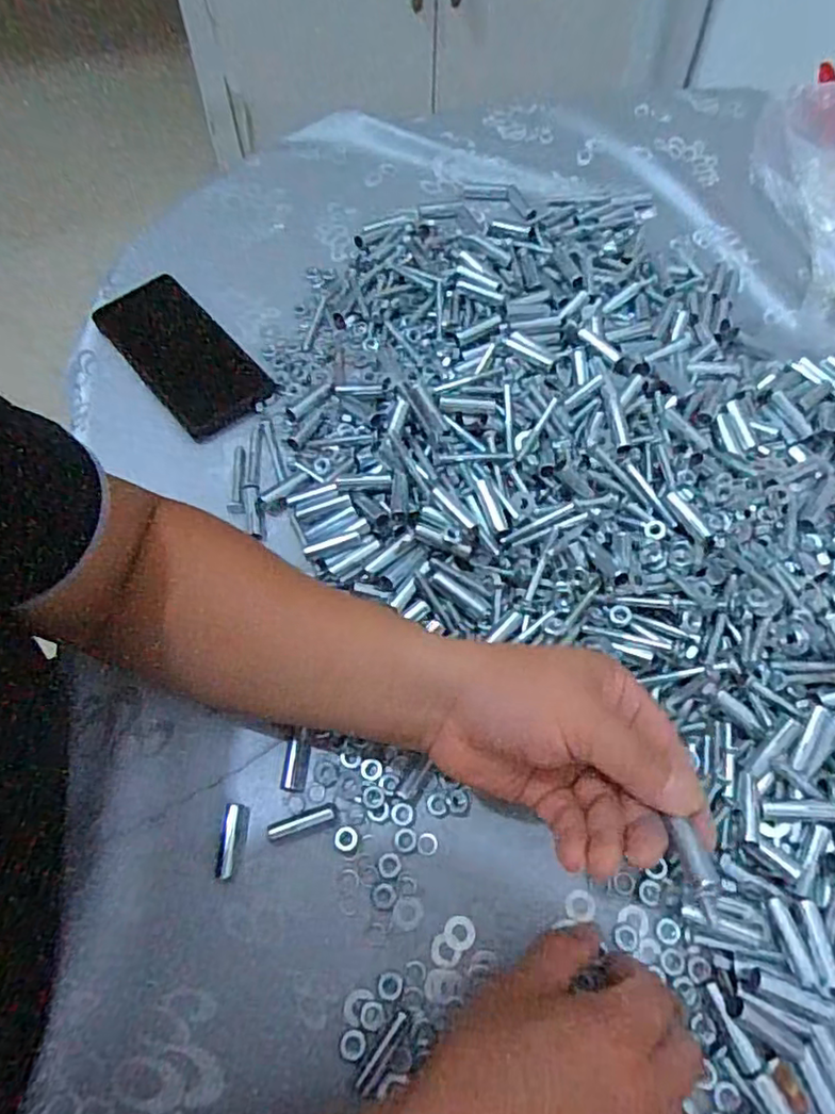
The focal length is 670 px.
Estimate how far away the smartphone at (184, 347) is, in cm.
53.0
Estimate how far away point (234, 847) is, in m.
0.372
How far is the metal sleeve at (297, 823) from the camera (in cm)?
38.1
